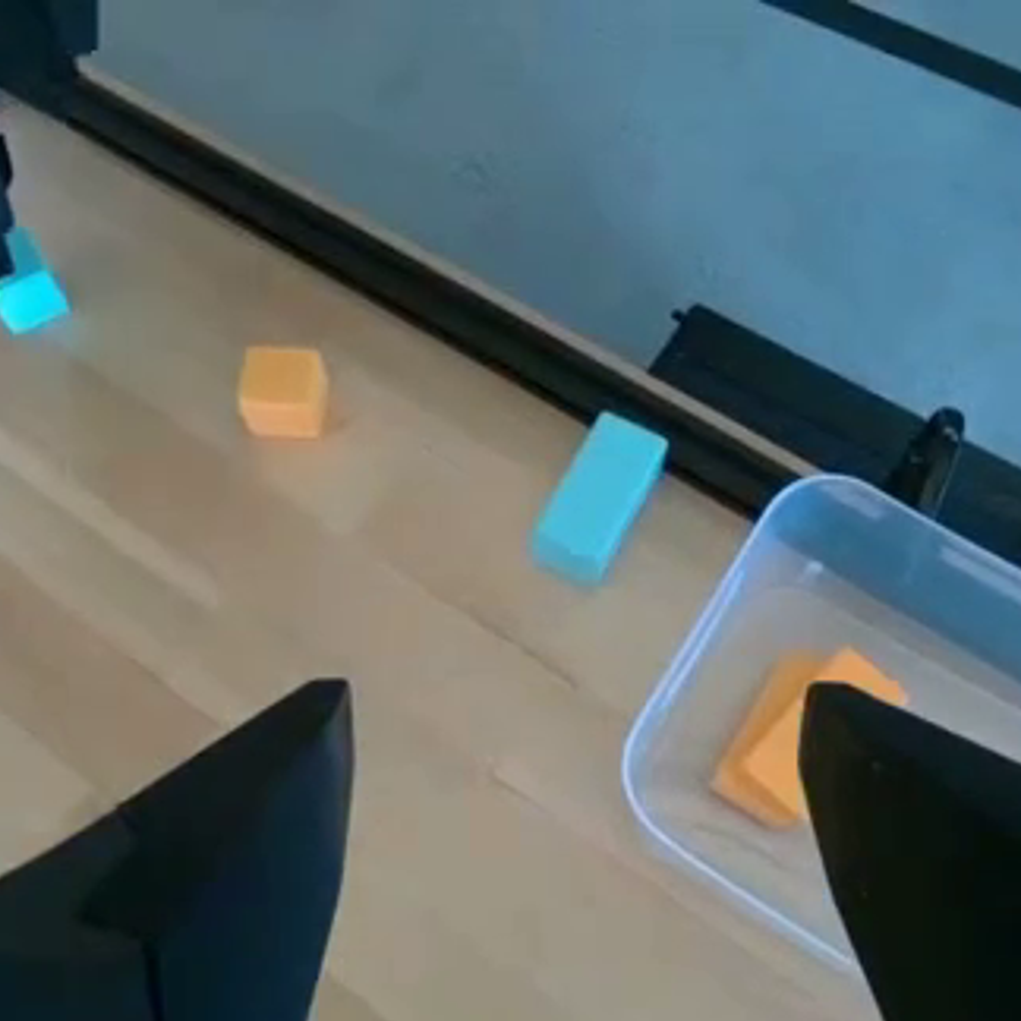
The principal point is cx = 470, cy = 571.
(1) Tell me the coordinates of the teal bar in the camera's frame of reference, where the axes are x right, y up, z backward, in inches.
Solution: (2.1, 1.1, -16.1)
